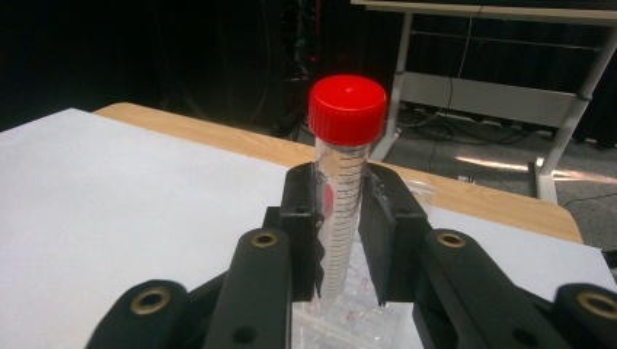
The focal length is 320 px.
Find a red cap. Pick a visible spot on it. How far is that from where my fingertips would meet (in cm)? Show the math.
Where the fingertips would meet: at (332, 192), depth ≈ 11.2 cm
Red cap: at (347, 109), depth ≈ 6.6 cm
Ahead = object depth − fingertip depth = 6.6 − 11.2 = -4.6 cm
Right of the fingertips ≈ -0.1 cm
Down from the fingertips ≈ -2.0 cm
Straight-line distance = √(ahead² + right² + down²) = √((-4.6)² + (-0.1)² + (-2.0)²) = 5.0 cm
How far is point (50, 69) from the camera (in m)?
1.038
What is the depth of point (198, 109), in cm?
166.4
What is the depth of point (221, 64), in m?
1.526
